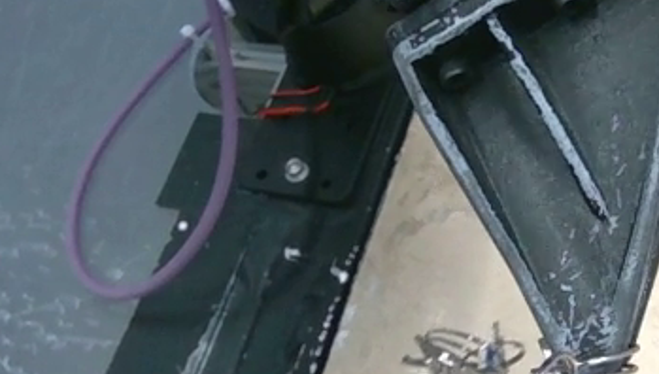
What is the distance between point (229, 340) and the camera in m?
0.45

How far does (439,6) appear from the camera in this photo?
0.582 ft

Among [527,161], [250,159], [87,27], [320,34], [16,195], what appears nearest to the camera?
[527,161]

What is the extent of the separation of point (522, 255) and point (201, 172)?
356 mm

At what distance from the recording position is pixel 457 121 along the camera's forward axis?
0.600ft

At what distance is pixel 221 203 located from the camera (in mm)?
457

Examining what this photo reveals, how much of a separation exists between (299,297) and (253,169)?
86 mm

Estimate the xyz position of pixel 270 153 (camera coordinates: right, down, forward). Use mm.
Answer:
(-31, -18, 497)

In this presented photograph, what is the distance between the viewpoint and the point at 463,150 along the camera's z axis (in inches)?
7.01

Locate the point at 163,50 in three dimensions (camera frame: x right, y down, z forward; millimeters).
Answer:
(-102, -87, 576)

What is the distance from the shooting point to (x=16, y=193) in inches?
21.62

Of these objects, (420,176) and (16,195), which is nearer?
(420,176)

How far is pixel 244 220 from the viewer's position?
1.590 ft

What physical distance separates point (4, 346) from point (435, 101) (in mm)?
381

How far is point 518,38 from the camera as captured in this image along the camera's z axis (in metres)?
0.18

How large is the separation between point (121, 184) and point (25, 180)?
0.213 ft

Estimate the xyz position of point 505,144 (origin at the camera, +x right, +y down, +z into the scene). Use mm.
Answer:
(39, -10, 179)

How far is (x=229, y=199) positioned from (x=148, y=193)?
0.05 m

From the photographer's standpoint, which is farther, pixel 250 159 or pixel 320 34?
pixel 250 159

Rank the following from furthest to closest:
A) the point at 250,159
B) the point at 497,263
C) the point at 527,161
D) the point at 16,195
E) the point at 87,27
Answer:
the point at 87,27, the point at 16,195, the point at 250,159, the point at 497,263, the point at 527,161

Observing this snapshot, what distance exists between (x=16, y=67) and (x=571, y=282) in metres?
0.52

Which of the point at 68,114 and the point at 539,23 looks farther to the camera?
the point at 68,114

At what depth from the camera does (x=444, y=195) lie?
1.494 feet
